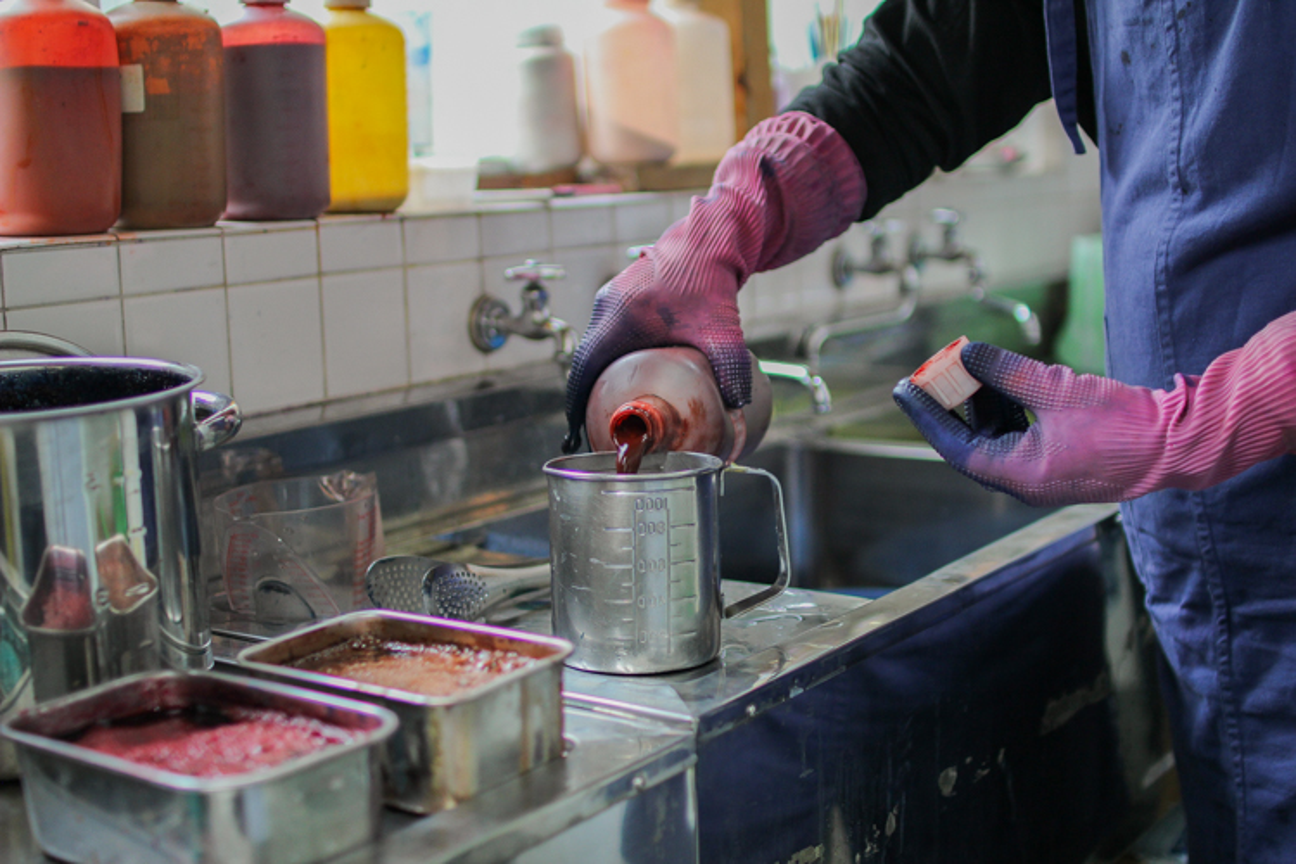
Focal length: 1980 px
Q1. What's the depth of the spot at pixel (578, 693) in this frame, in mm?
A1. That's 1264 millimeters.

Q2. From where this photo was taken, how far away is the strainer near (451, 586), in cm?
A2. About 142.9 centimeters from the camera.

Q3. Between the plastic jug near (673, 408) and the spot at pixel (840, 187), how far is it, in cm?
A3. approx 34.9 centimeters

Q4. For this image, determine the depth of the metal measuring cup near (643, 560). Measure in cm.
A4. Approximately 125.8 centimeters.

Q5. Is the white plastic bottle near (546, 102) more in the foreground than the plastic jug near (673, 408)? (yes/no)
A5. No.

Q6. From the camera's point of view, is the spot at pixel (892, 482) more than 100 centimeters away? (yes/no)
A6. Yes.

